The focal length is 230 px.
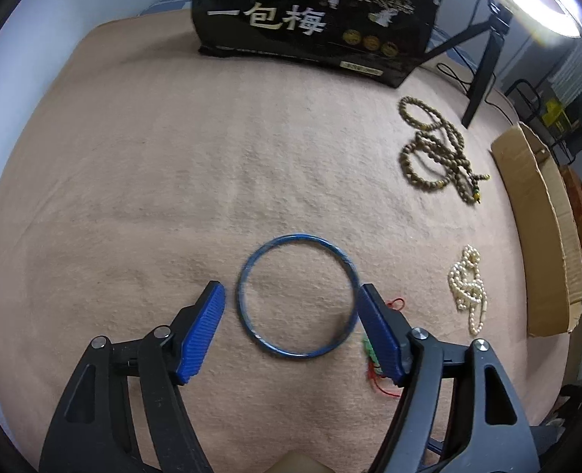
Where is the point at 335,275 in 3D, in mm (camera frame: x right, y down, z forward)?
(26, 23, 133)

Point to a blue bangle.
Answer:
(299, 236)

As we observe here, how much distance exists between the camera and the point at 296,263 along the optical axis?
0.432 ft

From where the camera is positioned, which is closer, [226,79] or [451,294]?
[451,294]

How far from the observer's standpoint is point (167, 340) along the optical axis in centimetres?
7.0

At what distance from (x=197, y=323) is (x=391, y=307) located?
11.2cm

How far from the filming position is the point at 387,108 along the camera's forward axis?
0.623 feet

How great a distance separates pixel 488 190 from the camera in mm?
186

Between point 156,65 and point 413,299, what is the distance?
0.31 meters

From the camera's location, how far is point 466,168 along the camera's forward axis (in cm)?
17.3

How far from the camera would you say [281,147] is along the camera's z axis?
0.15m

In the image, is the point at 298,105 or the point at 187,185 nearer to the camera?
the point at 187,185

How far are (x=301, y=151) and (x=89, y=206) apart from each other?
0.16 metres

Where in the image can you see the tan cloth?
[174, 176]

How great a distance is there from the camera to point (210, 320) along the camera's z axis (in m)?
0.10

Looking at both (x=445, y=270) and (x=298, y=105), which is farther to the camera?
(x=298, y=105)

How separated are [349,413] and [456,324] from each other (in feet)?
0.33

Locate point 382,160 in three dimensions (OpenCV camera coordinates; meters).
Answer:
(0.072, -0.059, 0.166)

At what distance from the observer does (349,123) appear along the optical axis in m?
0.17
